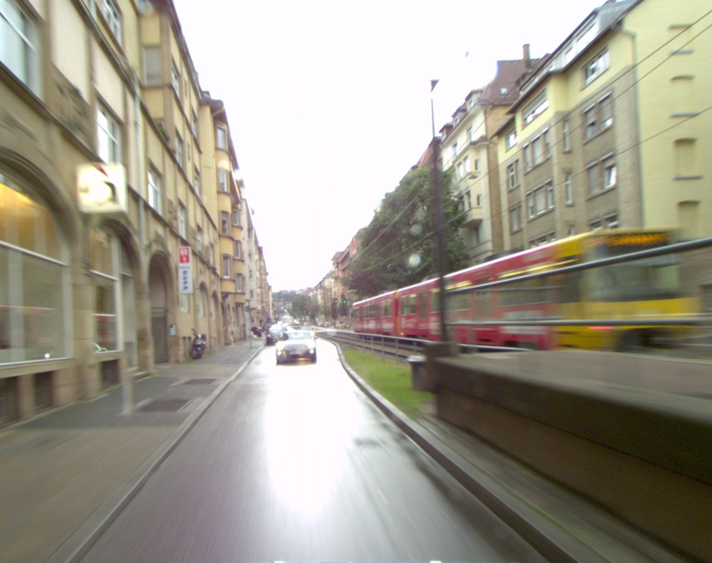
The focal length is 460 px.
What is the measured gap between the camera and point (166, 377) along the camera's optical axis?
13.5m

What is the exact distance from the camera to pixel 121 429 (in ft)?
21.7

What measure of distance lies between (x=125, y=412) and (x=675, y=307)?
464 inches

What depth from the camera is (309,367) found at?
1724cm

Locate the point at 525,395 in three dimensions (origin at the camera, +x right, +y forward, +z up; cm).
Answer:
(148, 441, -105)

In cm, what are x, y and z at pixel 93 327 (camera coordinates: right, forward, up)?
(-569, 912, -96)

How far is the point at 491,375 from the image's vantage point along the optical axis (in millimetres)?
5924

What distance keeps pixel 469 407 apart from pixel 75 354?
7654mm

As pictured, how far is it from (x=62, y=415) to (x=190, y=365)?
10.3 metres

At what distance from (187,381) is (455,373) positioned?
921cm

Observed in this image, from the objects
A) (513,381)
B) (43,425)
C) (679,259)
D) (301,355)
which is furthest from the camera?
(301,355)

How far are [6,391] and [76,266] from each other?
10.4 feet

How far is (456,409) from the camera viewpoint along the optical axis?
592 cm

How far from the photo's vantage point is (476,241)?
47.5 m

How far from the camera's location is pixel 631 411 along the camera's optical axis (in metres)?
3.78

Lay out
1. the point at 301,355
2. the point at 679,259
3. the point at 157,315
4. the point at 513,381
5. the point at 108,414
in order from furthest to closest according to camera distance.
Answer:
1. the point at 301,355
2. the point at 157,315
3. the point at 679,259
4. the point at 108,414
5. the point at 513,381

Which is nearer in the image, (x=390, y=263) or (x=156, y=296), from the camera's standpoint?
(x=156, y=296)

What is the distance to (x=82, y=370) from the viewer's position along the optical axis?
8566 mm

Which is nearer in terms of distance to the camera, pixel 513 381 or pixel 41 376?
pixel 513 381

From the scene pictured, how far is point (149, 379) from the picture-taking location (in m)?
12.8

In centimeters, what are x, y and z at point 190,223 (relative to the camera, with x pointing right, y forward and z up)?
(-803, 2143, 273)

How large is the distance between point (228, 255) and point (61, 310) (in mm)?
25311

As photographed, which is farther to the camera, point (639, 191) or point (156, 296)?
point (639, 191)
